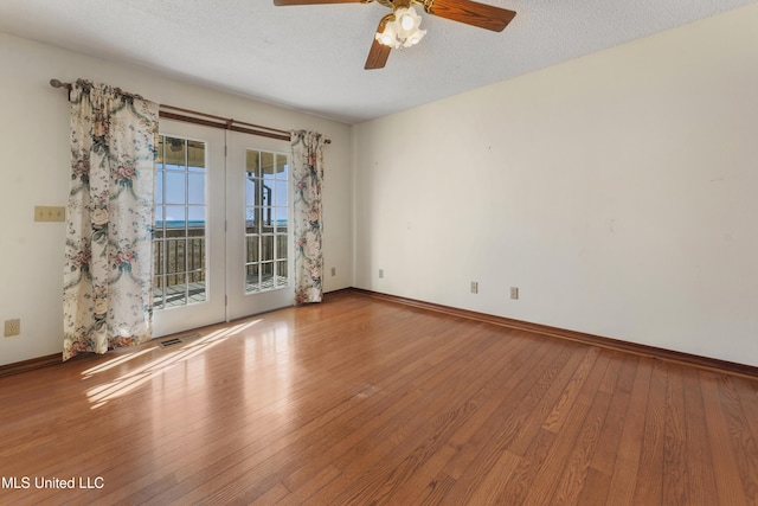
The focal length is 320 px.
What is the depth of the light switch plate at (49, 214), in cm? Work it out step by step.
Edges: (33, 214), (65, 214)
True size ≈ 24.8 cm
Apparent size = 65 - 33 = 32 px
Distance from the camera = focal length × true size / apparent size = 320 × 24.8 / 32 = 248.0 cm
